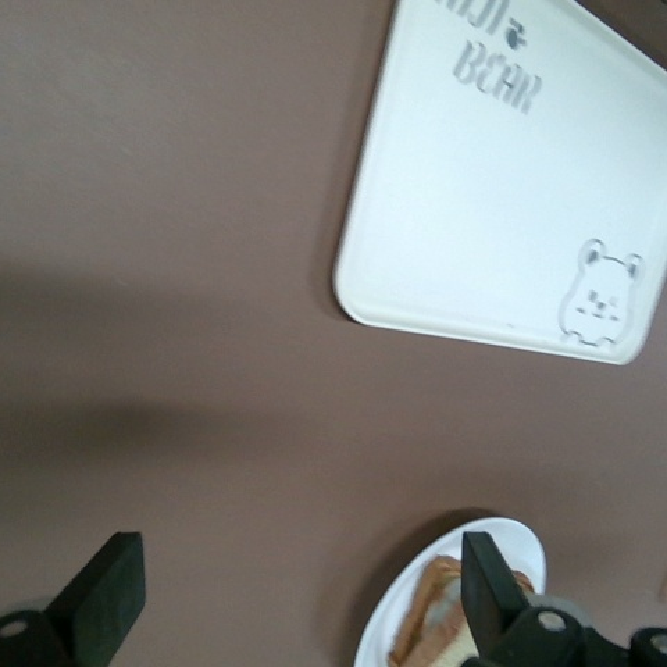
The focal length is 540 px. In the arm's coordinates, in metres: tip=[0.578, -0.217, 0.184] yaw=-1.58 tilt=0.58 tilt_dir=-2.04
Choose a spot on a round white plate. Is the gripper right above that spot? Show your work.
Round white plate: at (520, 548)
Spot straight below the gripper: (162, 361)
Error right in the picture ≈ 0.289 m
Error up in the picture ≈ -0.235 m
Picture right, in the arm's axes = (cos(yaw), sin(yaw)) = (cos(-1.58), sin(-1.58)) = (-0.009, -1.000)
Picture up, in the arm's axes = (-sin(yaw), cos(yaw)) = (1.000, -0.009)
Move = error right · picture right + error up · picture up = 0.289 · (-0.009, -1.000) + (-0.235) · (1.000, -0.009) = (-0.238, -0.287) m
Goal = tip + move = (0.578, -0.217) + (-0.238, -0.287) = (0.340, -0.504) m
Length of the move = √((-0.238)² + (-0.287)²) = 0.373 m
Lined up (within 0.02 m)? 0.373 ≥ 0.02, so no
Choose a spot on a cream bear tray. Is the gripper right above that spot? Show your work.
Cream bear tray: at (532, 156)
Spot straight below the gripper: (162, 361)
Error right in the picture ≈ 0.297 m
Error up in the picture ≈ 0.109 m
Picture right, in the arm's axes = (cos(yaw), sin(yaw)) = (cos(-1.58), sin(-1.58)) = (-0.009, -1.000)
Picture up, in the arm's axes = (-sin(yaw), cos(yaw)) = (1.000, -0.009)
Move = error right · picture right + error up · picture up = 0.297 · (-0.009, -1.000) + 0.109 · (1.000, -0.009) = (0.106, -0.298) m
Goal = tip + move = (0.578, -0.217) + (0.106, -0.298) = (0.684, -0.515) m
Length of the move = √(0.106² + (-0.298)²) = 0.316 m
Lined up (within 0.02 m)? 0.316 ≥ 0.02, so no
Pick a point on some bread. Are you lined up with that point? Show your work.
Bread: at (434, 638)
Spot straight below the gripper: (162, 361)
Error right in the picture ≈ 0.171 m
Error up in the picture ≈ -0.258 m
Picture right, in the arm's axes = (cos(yaw), sin(yaw)) = (cos(-1.58), sin(-1.58)) = (-0.009, -1.000)
Picture up, in the arm's axes = (-sin(yaw), cos(yaw)) = (1.000, -0.009)
Move = error right · picture right + error up · picture up = 0.171 · (-0.009, -1.000) + (-0.258) · (1.000, -0.009) = (-0.260, -0.169) m
Goal = tip + move = (0.578, -0.217) + (-0.260, -0.169) = (0.318, -0.386) m
Length of the move = √((-0.260)² + (-0.169)²) = 0.310 m
Lined up (within 0.02 m)? 0.310 ≥ 0.02, so no
